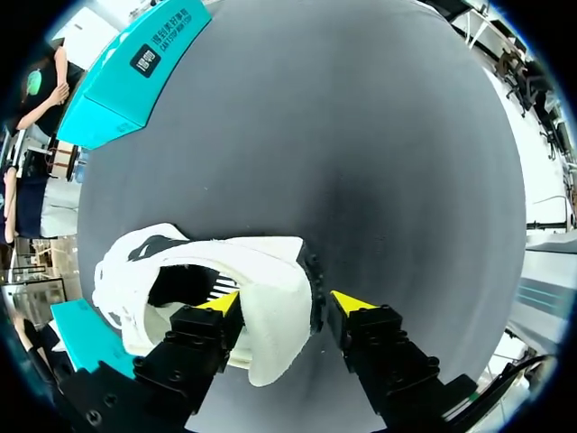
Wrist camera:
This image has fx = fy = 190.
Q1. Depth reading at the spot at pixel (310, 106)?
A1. Depth: 181 mm.

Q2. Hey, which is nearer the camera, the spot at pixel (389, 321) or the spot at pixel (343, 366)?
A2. I'd say the spot at pixel (389, 321).

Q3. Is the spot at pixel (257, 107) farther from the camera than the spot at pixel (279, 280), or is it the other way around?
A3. The spot at pixel (257, 107).

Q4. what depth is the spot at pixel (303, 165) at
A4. I'd estimate 178 mm.

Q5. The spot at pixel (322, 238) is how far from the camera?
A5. About 172 mm.

